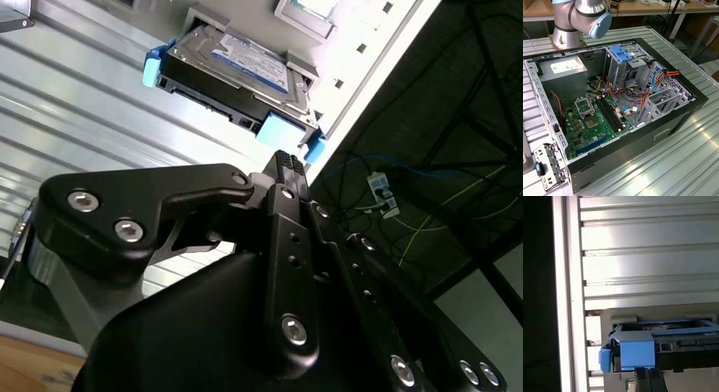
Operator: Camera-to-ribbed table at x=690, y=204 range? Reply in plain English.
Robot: Estimated at 0.367 metres.
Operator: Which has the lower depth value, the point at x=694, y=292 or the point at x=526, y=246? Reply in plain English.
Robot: The point at x=694, y=292 sits closer.
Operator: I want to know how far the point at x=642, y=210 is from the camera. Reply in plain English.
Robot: About 0.370 metres.
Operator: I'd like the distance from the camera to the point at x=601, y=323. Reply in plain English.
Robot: Around 0.371 metres.
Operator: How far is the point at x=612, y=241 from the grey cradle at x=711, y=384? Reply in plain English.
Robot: Approximately 0.225 metres.
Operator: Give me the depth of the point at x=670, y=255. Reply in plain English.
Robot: Around 0.370 metres.
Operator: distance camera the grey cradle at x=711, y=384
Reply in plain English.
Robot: I'd say 0.366 metres.
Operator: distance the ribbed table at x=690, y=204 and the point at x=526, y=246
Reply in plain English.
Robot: Just about 0.979 metres.
